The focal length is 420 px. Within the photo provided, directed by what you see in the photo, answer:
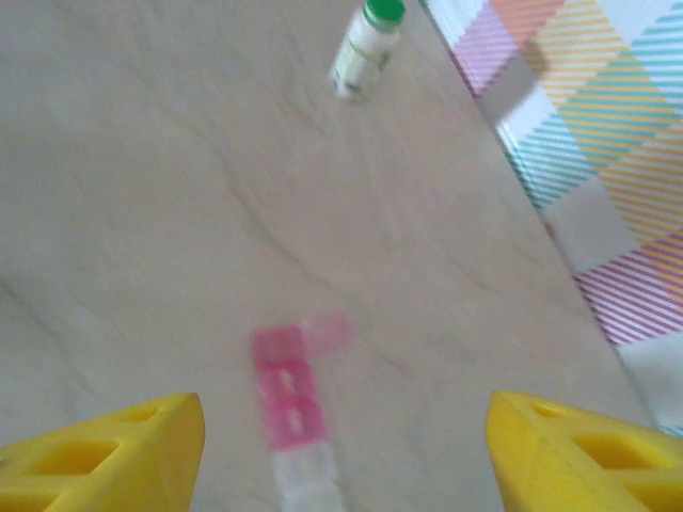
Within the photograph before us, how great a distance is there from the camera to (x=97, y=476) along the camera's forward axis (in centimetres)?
5.9

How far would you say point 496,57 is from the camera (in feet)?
1.73

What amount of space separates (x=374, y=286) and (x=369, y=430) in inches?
4.94

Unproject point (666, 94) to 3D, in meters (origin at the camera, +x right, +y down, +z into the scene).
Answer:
(0.300, -0.148, 0.378)

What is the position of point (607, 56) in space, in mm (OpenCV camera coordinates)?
(270, -201, 414)

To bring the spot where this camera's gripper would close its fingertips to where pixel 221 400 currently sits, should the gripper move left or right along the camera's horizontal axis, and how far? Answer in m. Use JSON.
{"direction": "left", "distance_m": 0.087}

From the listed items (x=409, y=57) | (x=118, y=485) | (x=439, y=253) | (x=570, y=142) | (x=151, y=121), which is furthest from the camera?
(x=409, y=57)

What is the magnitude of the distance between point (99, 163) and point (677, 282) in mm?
539

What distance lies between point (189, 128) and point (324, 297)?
0.20 m

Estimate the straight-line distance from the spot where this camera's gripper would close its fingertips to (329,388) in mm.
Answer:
258

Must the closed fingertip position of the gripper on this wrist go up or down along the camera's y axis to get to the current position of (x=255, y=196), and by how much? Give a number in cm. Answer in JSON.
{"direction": "up", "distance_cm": 9.1}

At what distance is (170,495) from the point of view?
0.253 feet

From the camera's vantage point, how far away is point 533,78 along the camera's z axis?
1.604 feet

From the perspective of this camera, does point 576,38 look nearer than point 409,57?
Yes

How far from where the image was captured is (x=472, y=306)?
420 millimetres

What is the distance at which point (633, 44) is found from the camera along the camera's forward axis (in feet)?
1.29

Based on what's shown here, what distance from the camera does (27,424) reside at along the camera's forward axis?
0.27 metres

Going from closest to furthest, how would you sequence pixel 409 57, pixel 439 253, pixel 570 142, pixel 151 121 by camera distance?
pixel 151 121, pixel 439 253, pixel 570 142, pixel 409 57

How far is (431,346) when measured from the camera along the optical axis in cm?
38.7

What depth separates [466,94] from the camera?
55.6cm

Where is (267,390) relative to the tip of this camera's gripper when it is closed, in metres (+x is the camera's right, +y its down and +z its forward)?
(-0.052, 0.062, 0.212)

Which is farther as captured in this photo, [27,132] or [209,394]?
[27,132]

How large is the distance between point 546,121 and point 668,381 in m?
0.30

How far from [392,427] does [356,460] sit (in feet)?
0.13

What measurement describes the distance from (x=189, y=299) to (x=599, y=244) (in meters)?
0.43

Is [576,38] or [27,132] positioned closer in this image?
[27,132]

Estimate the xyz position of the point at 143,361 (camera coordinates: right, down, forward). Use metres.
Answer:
(-0.141, 0.075, 0.304)
